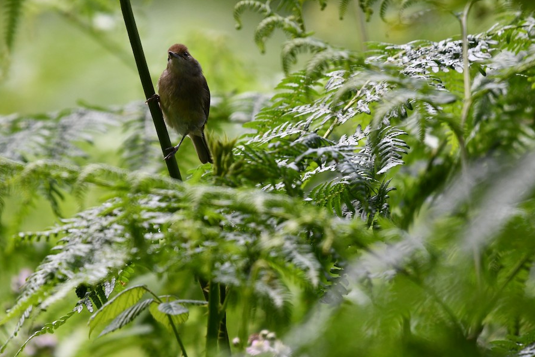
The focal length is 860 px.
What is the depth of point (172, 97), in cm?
108.5
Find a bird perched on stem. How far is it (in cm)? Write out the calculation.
Position in the image: (184, 100)
Endpoints: (176, 43), (202, 161)
Size in pixels = sqrt((202 - 176)^2 + (161 - 43)^2) = 121 px
Physical size: about 15.2 cm
Distance = focal length * physical size / size in pixels = 860 * 15.2 / 121 = 108.0 cm
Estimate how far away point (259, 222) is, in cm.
58.1
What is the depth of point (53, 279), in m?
0.590
